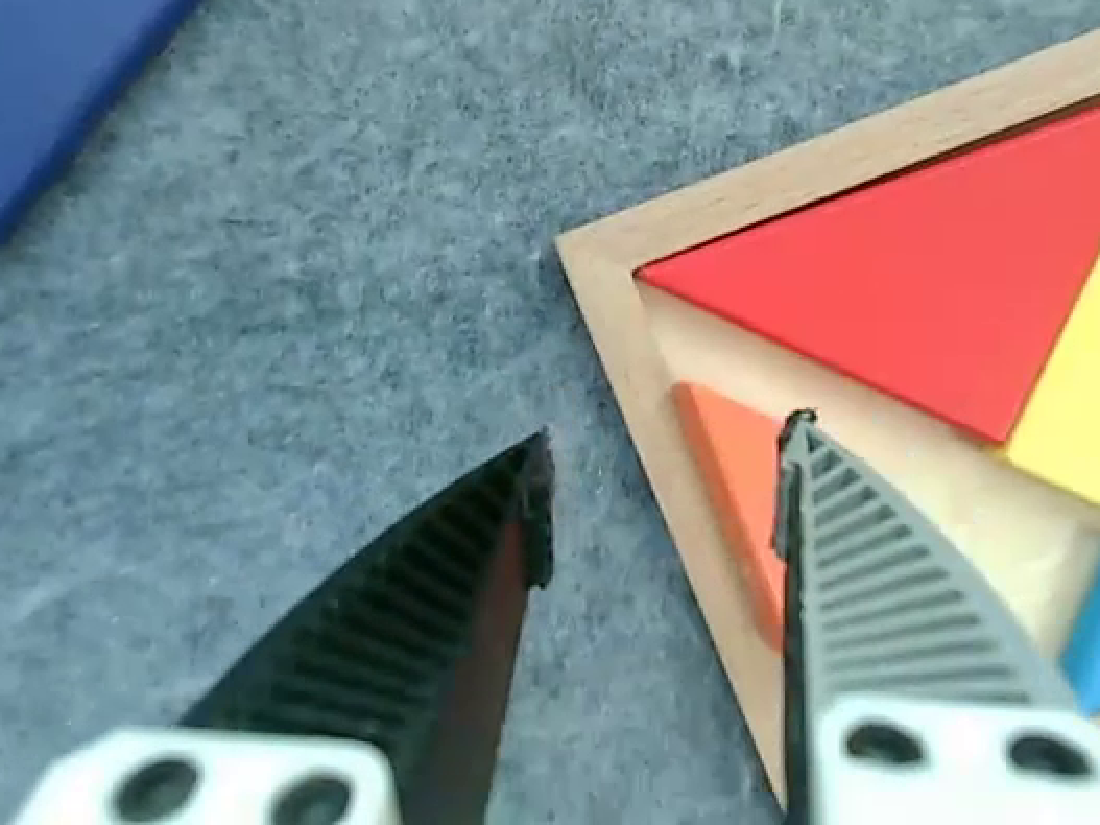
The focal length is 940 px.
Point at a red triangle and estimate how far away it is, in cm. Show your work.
Location: (940, 272)
Edges: (903, 173), (995, 440)
Span in pixels = √((995 - 903)² + (440 - 173)²) = 282 px
Real span ≈ 4.7 cm
Distance from the camera = focal length × real span / span in pixels = 940 × 4.7 / 282 = 15.7 cm
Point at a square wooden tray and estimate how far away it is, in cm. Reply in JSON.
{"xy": [879, 136], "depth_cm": 15.8}
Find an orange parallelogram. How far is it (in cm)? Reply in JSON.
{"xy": [727, 460], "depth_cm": 15.6}
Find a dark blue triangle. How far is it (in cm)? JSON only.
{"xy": [53, 32], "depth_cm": 14.8}
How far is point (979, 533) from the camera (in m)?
0.17
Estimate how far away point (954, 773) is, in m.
0.07
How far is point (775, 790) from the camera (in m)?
0.16
